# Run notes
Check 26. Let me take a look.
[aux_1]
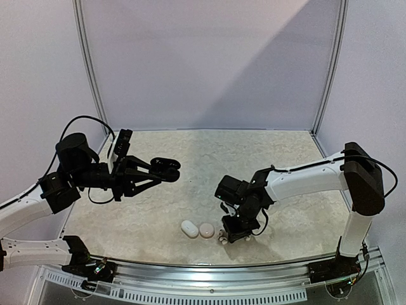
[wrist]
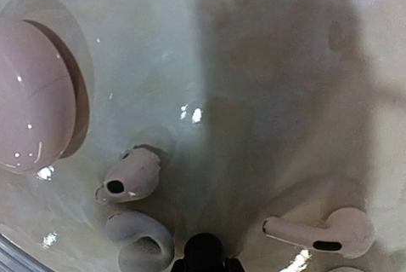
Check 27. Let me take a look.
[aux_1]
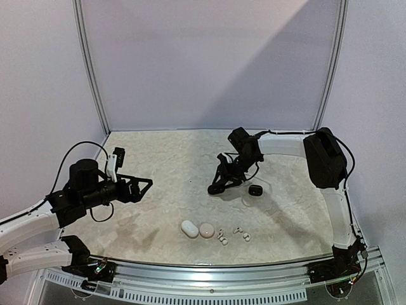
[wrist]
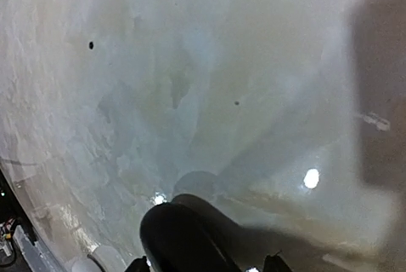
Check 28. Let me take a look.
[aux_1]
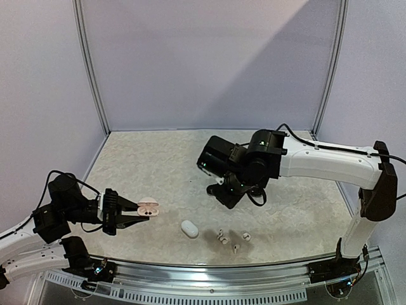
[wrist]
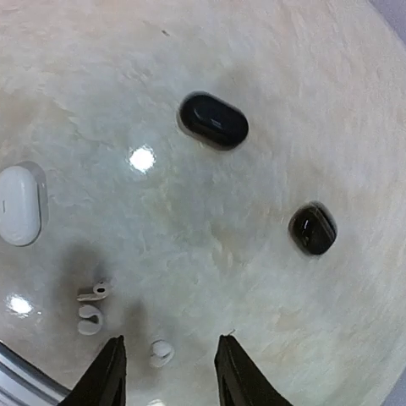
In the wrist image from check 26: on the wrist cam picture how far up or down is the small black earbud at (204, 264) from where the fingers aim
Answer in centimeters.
0.9 up

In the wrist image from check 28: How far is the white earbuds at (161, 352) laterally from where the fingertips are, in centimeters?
0.6 left

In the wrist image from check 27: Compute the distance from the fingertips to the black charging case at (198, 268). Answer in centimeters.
0.4

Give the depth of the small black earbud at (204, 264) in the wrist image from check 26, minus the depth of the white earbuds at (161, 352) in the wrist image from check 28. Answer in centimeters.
-16.3

